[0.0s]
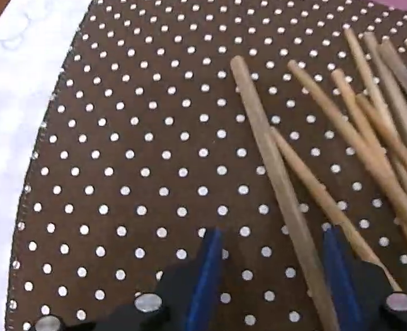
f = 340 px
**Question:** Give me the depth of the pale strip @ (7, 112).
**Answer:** about 160 millimetres

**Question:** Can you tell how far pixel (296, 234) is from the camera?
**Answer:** about 126 millimetres

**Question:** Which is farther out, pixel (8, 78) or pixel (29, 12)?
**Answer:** pixel (29, 12)

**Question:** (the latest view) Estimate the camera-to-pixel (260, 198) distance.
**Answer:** about 134 millimetres

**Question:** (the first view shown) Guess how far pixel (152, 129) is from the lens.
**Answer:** about 151 millimetres

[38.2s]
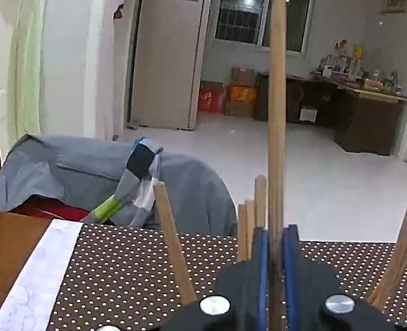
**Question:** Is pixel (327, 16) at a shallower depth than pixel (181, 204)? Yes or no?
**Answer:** no

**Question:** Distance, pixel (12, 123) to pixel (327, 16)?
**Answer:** about 4162 millimetres

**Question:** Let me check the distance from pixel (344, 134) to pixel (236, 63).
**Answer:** about 1856 millimetres

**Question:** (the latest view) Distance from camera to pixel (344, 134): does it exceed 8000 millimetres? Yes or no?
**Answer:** no

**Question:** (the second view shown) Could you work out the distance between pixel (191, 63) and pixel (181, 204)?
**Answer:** about 3019 millimetres

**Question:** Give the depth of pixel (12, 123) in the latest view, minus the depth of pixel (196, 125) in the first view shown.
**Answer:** 1734 millimetres

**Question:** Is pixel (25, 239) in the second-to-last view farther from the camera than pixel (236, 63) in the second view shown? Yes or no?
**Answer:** no

